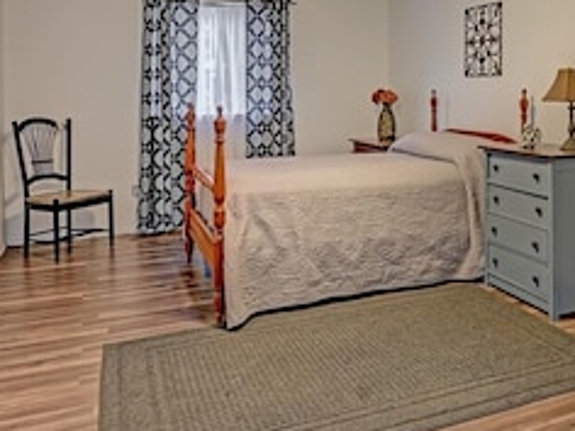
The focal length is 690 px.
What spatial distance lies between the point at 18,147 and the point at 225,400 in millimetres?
3677

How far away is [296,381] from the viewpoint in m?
3.06

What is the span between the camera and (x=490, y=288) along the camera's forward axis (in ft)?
13.5

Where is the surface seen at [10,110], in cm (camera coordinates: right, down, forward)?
(-203, -85, 606)

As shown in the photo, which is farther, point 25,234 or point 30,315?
point 25,234

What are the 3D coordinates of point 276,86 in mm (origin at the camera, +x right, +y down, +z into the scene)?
(-56, -1181, 6425)

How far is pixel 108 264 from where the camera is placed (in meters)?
5.35

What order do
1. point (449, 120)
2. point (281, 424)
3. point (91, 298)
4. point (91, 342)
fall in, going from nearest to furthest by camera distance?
point (281, 424) → point (91, 342) → point (91, 298) → point (449, 120)

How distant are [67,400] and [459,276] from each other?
2228mm

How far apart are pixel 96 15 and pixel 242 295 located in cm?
331

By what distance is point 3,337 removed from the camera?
3.94 metres

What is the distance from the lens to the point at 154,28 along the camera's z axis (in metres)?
6.09

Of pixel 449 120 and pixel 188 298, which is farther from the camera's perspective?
pixel 449 120

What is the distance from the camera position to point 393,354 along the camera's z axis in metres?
3.22

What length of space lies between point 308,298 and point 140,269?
5.14 ft

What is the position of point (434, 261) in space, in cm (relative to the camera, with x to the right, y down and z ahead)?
(92, 28, 421)

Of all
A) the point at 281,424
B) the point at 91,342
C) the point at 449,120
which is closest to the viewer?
the point at 281,424

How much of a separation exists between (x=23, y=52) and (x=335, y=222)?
333 cm

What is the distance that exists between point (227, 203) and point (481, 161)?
5.21 feet

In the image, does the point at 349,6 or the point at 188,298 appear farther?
the point at 349,6

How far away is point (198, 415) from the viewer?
285 cm

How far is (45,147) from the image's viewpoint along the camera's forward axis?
20.1 feet

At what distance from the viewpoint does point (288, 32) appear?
642 centimetres
